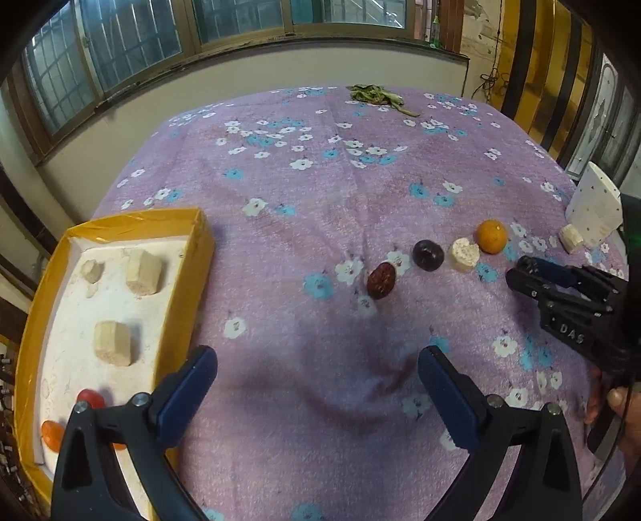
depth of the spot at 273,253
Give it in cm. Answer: Approximately 20.4 centimeters.
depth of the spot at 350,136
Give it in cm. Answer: Approximately 30.6 centimeters.
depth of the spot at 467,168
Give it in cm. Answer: Approximately 26.2 centimeters.
